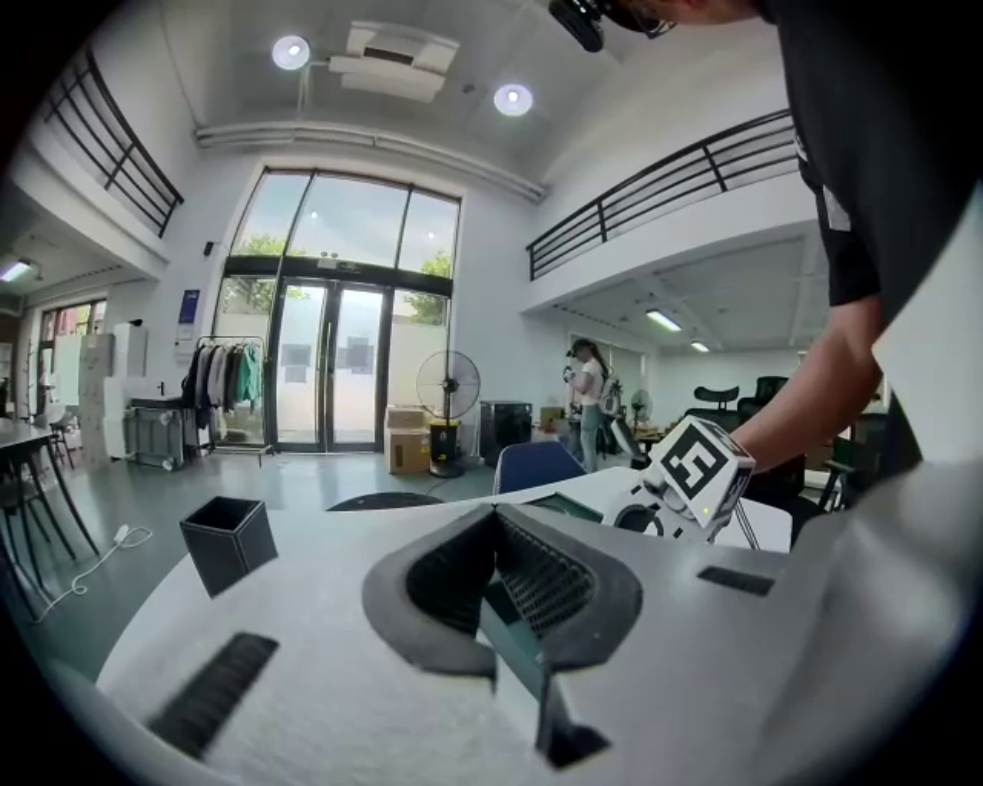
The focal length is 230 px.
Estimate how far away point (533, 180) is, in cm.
363.2
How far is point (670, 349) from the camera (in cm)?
576.0
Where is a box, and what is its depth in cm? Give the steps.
Location: (407, 445)
Opposite edges: (384, 451), (429, 451)
Span in pixels = 429 - 384 = 45 px
Physical span: about 53.6 cm
Depth = focal length * physical span / span in pixels = 230 * 53.6 / 45 = 274.0 cm
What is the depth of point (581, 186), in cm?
292.5
